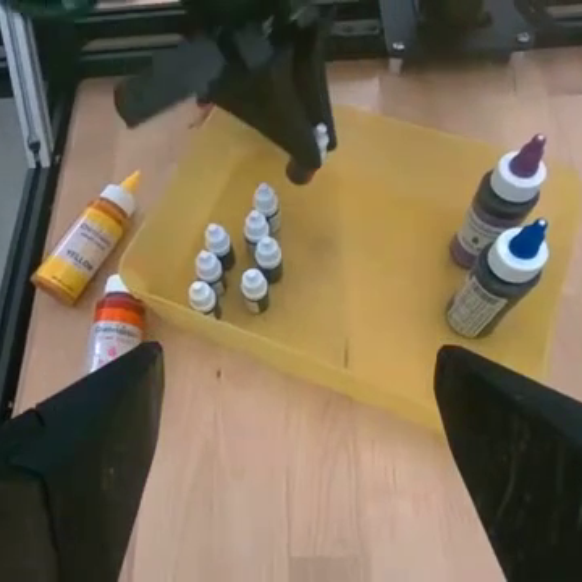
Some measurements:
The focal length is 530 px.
- Is the small bottle at (505, 201) inside 10 cm of the manipulator's finger tips?
a. Yes b. No
- b
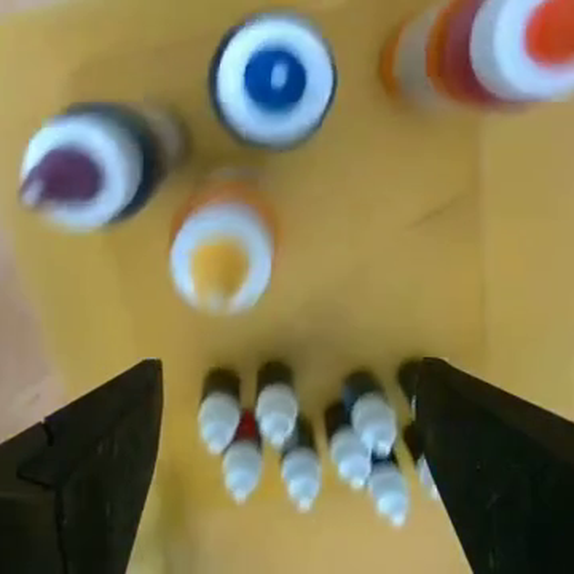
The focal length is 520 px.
- Is the yellow tray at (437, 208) inside 11 cm of the manipulator's finger tips?
a. No b. Yes
- a
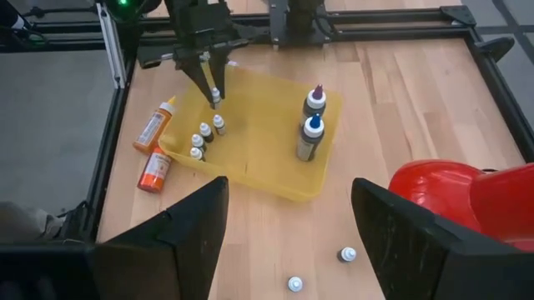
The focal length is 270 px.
- Is the cap at (295, 282) inside 70 cm of the manipulator's finger tips?
a. No b. Yes
- b
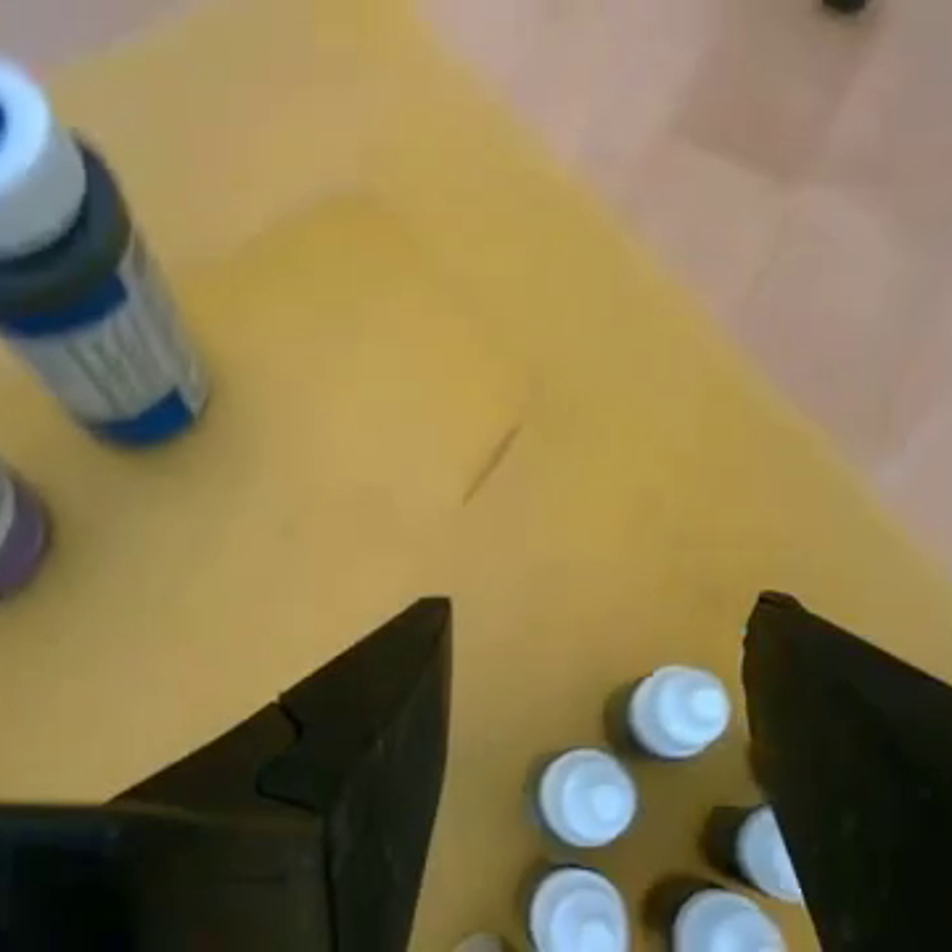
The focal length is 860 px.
- Is the bottle at (22, 234) inside 6 cm of the manipulator's finger tips?
a. Yes b. No
- b
